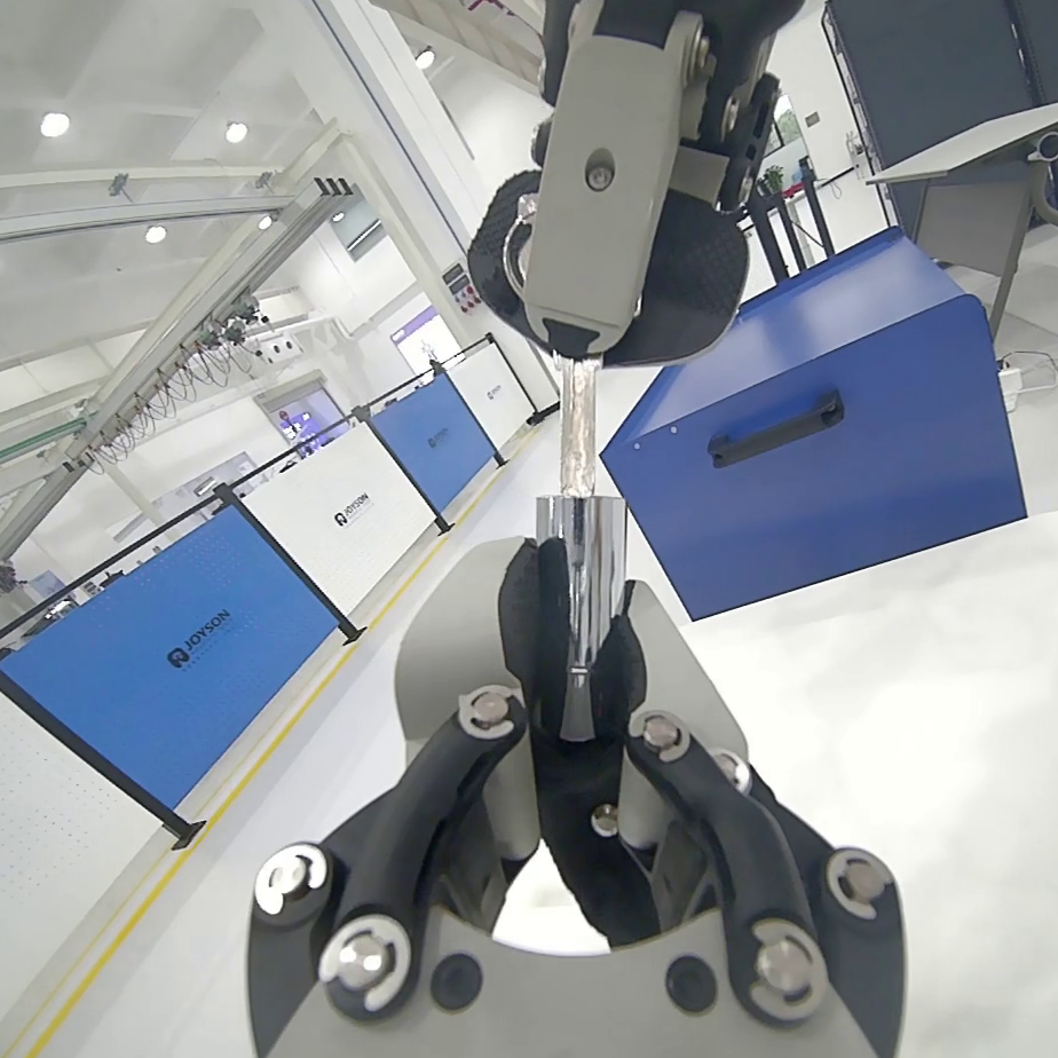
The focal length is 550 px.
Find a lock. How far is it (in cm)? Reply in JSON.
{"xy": [581, 557], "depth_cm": 10.8}
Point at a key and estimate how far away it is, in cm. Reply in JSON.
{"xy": [581, 436], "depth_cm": 11.6}
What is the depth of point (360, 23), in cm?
376.9
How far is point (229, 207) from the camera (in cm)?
434.8
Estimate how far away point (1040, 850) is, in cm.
30.2
